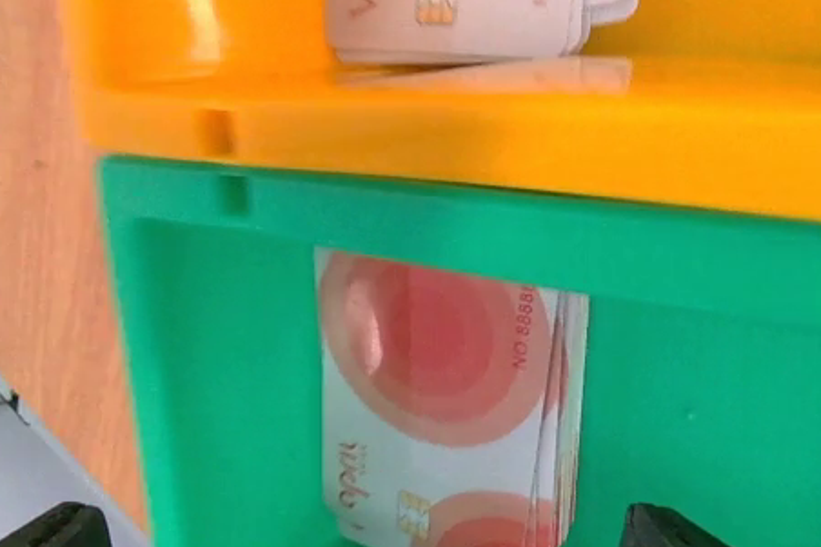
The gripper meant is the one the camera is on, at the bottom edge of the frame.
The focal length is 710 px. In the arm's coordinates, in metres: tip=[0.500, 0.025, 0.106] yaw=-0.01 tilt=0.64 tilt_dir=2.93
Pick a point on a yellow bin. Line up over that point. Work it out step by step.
Yellow bin: at (783, 42)
Going straight down, the gripper lands at: (539, 389)
Gap right in the picture ≈ 0.028 m
Gap up in the picture ≈ 0.064 m
Picture right, in the arm's axes = (cos(yaw), sin(yaw)) = (cos(-0.01), sin(-0.01)) = (1.000, -0.010)
Picture up, in the arm's axes = (-sin(yaw), cos(yaw)) = (0.010, 1.000)
Move = gap right × picture right + gap up × picture up = 0.028 × (1.000, -0.010) + 0.064 × (0.010, 1.000) = (0.029, 0.064) m
New position = tip + move = (0.500, 0.025) + (0.029, 0.064) = (0.529, 0.089) m
Length of the move = √(0.029² + 0.064²) = 0.070 m
Lined up already (within 0.02 m)? 0.070 ≥ 0.02, so no
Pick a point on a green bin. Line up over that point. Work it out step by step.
Green bin: at (767, 398)
Going straight down, the gripper lands at: (539, 389)
Gap right in the picture ≈ 0.037 m
Gap up in the picture ≈ -0.004 m
Picture right, in the arm's axes = (cos(yaw), sin(yaw)) = (cos(-0.01), sin(-0.01)) = (1.000, -0.010)
Picture up, in the arm's axes = (-sin(yaw), cos(yaw)) = (0.010, 1.000)
Move = gap right × picture right + gap up × picture up = 0.037 × (1.000, -0.010) + (-0.004) × (0.010, 1.000) = (0.037, -0.004) m
New position = tip + move = (0.500, 0.025) + (0.037, -0.004) = (0.537, 0.021) m
Length of the move = √(0.037² + (-0.004)²) = 0.037 m
Lined up already (within 0.02 m)? 0.037 ≥ 0.02, so no
